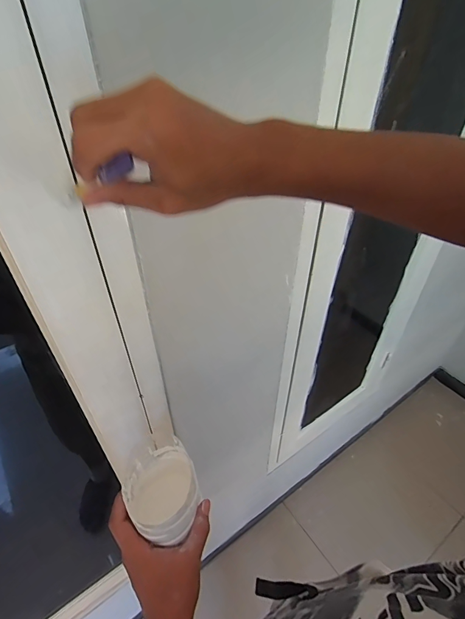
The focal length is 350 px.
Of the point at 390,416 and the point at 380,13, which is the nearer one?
the point at 380,13

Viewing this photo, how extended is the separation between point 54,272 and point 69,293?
0.117 ft

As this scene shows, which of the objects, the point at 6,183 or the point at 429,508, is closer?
the point at 6,183

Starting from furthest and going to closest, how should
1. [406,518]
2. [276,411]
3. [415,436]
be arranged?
[415,436] → [406,518] → [276,411]

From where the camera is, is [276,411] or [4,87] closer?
[4,87]

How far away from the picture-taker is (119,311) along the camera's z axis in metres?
0.470

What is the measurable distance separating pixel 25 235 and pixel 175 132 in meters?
0.216

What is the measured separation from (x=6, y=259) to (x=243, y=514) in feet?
5.218

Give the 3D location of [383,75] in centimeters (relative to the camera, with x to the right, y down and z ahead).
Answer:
(22.8, -35.4, 53.1)

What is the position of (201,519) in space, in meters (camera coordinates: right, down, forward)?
(-0.036, 0.246, 0.410)

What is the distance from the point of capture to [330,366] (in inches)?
46.77

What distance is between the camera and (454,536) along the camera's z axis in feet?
5.004

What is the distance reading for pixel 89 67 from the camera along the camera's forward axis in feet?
1.002

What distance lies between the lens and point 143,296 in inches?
18.86

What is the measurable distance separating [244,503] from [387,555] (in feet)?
2.120

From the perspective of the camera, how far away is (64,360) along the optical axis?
46.0cm

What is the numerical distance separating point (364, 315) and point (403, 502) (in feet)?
3.599

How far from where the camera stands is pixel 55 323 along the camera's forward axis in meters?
0.423

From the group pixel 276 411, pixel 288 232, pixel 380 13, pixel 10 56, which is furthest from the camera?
pixel 276 411

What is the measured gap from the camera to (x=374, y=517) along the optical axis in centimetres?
159.9

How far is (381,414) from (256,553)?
0.826m

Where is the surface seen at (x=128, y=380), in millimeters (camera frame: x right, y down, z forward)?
(-165, 113, 559)

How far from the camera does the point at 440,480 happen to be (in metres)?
1.629
